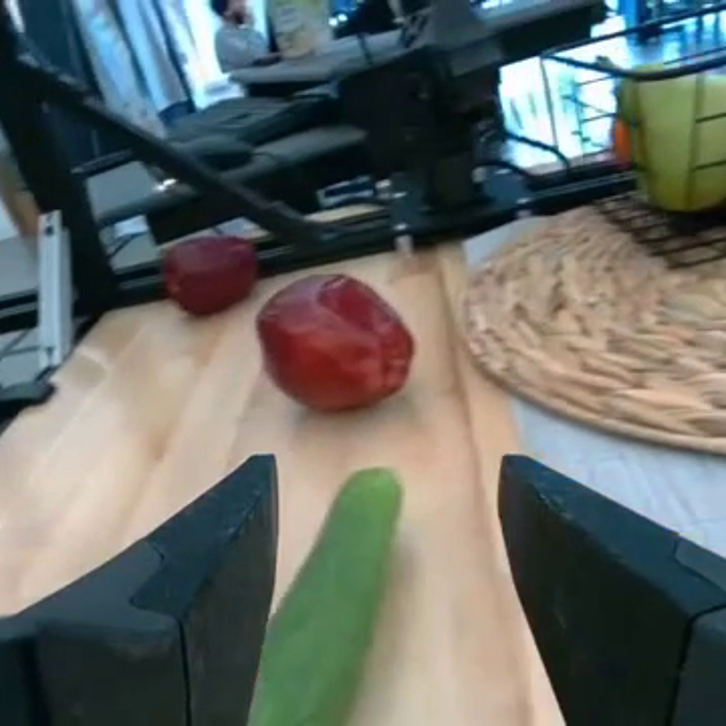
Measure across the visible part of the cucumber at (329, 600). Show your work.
Actual span ≈ 3.3 cm
Opposite edges: (290, 589), (379, 614)
Span in pixels = √((379 − 290)² + (614 − 589)²) = 92 px
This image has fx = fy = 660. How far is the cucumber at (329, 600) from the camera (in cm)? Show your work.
Depth = focal length × actual span ÷ span in pixels = 660 × 3.3 ÷ 92 = 23.7 cm
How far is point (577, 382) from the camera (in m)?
0.334
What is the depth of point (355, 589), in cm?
23.3
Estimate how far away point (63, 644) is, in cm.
3.7
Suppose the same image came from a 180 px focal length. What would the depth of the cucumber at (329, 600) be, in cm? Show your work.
Depth = focal length × actual span ÷ span in pixels = 180 × 3.3 ÷ 92 = 6.5 cm
